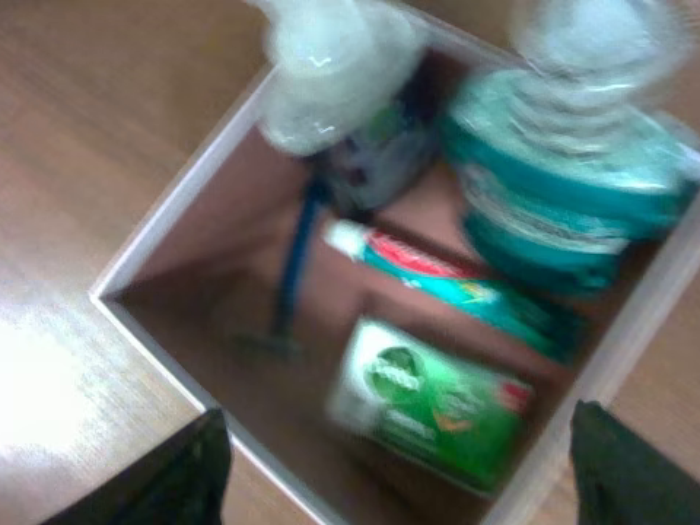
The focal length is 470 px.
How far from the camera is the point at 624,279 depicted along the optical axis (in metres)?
0.20

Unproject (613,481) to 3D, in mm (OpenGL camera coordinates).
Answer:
(42, -35, -73)

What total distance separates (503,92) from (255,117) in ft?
0.43

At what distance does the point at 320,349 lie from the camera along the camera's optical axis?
0.28m

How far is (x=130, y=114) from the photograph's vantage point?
0.37m

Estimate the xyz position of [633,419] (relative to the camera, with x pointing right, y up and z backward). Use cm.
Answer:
(14.4, -8.0, -22.9)

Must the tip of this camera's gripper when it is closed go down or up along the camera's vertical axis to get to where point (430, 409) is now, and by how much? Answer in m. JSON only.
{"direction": "down", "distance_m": 0.036}

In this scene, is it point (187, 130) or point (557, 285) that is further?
point (187, 130)

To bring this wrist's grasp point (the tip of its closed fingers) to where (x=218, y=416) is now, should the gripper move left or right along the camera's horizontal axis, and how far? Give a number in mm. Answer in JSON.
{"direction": "left", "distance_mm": 32}

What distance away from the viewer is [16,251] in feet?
1.20

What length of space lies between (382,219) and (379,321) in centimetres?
6.3

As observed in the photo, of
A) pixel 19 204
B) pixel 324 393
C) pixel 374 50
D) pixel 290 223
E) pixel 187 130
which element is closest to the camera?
pixel 374 50

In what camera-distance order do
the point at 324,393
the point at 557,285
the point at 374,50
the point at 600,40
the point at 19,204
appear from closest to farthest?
the point at 600,40, the point at 374,50, the point at 557,285, the point at 324,393, the point at 19,204

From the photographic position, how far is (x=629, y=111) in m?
0.11

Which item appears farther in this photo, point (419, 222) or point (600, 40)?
point (419, 222)

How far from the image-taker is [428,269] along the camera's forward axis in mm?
260

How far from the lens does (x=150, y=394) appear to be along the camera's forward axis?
306mm

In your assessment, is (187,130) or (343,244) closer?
(343,244)

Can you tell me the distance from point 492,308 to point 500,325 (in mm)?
11

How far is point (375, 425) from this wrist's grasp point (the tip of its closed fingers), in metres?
0.15

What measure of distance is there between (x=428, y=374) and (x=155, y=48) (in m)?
0.33

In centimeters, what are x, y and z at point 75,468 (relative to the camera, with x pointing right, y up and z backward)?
(-17.1, -12.9, -30.7)

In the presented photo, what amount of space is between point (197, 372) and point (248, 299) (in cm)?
8.9

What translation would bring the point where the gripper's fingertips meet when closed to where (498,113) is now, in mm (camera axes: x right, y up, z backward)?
(40, 82, -52)

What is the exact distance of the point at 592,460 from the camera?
0.08m

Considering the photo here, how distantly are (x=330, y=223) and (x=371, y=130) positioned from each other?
9.7 centimetres

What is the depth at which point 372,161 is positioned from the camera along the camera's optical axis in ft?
0.77
